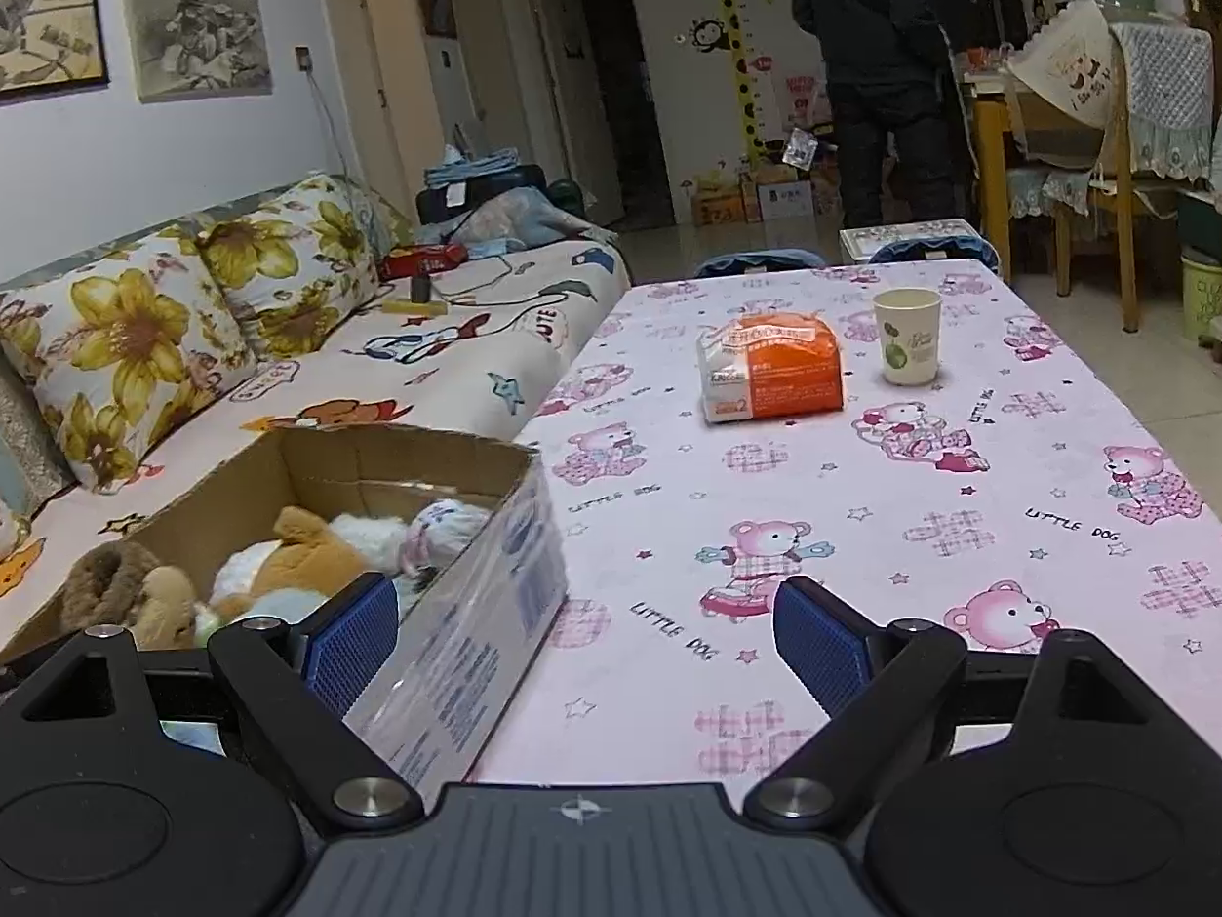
Which is further into the scene, the paper cup seen at x=907, y=314 or the brown plush seen at x=311, y=557? The paper cup is deeper.
Which is further into the scene, the orange tissue pack seen at x=766, y=363 or the cardboard box seen at x=468, y=640? The orange tissue pack is deeper.
Quick check: width of the orange tissue pack seen at x=766, y=363? Roughly is fine. It measures about 0.11 metres.
Give the 3D distance separating the paper cup seen at x=907, y=314 and the orange tissue pack seen at x=766, y=363. Roughly is fine. ~0.13 metres
